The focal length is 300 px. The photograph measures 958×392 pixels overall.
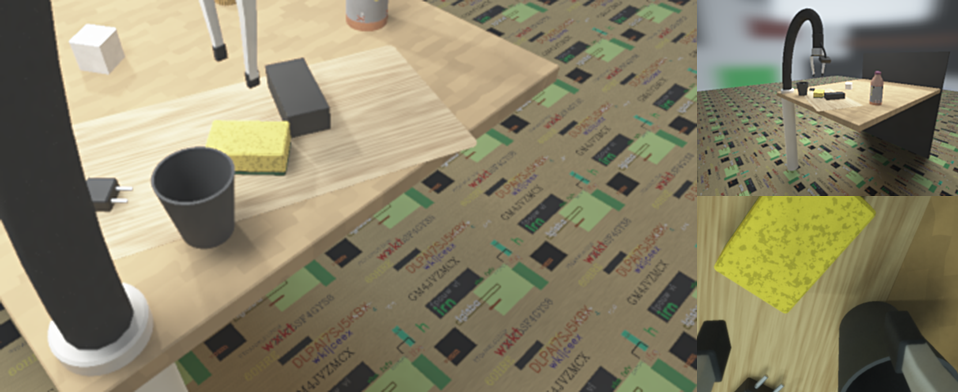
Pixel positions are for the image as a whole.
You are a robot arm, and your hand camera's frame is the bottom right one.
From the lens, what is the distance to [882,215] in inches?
8.80

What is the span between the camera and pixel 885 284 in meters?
0.25

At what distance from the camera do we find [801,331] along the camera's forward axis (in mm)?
266

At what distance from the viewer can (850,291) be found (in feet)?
0.82

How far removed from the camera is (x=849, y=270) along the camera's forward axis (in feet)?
0.80

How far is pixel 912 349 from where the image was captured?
0.09m

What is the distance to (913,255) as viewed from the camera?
24.3cm

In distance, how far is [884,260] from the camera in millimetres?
241

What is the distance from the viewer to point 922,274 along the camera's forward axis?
0.25 metres

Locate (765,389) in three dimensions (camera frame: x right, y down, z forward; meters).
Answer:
(-0.061, 0.094, 0.287)
